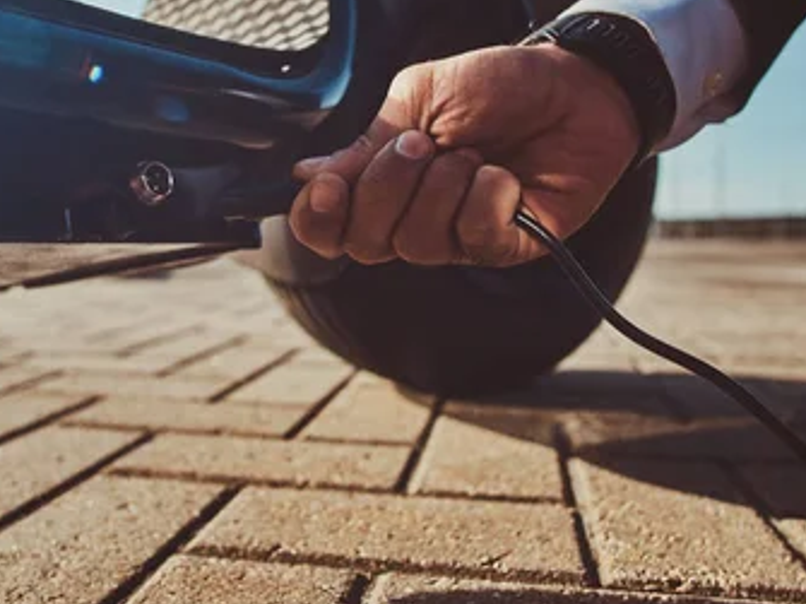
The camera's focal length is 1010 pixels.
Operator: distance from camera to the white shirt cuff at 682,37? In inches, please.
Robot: Around 20.8 in.
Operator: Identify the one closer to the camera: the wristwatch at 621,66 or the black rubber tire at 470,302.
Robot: The wristwatch.
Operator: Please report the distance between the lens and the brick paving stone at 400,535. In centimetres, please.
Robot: Around 52.6 cm.
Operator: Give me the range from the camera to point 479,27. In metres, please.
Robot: Around 0.783 m.
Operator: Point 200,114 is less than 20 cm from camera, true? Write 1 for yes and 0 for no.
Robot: 0
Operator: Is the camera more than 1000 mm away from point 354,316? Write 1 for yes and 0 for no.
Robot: 0
